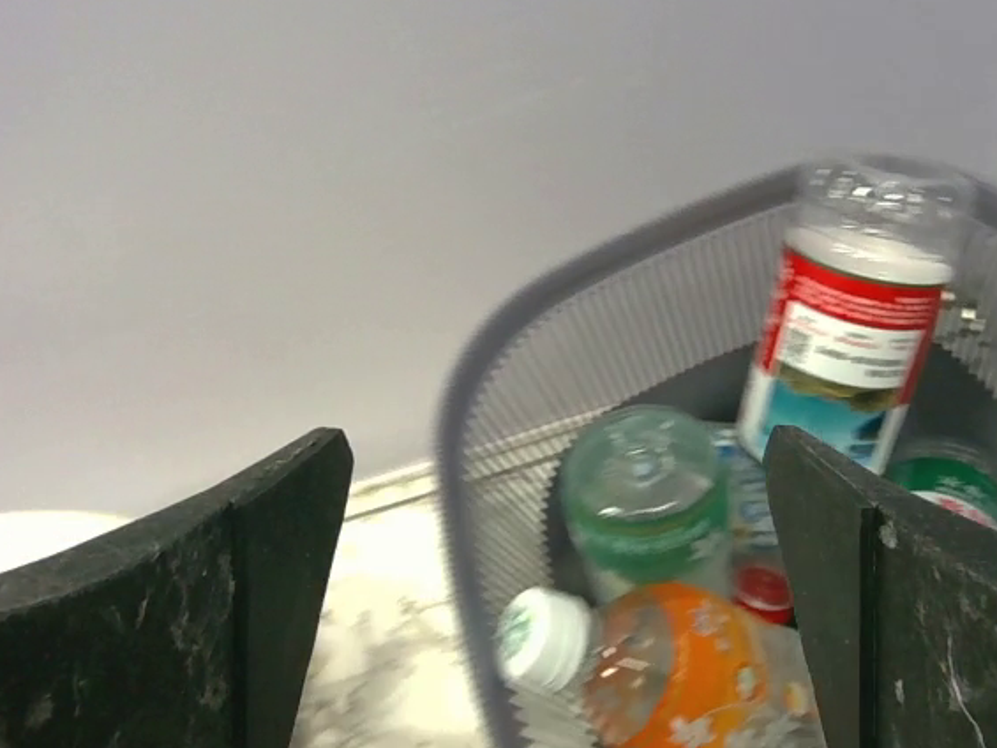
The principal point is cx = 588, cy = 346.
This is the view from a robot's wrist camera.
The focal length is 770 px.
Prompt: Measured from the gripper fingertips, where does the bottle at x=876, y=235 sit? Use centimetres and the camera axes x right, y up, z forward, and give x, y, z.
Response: (11.1, 5.8, 12.6)

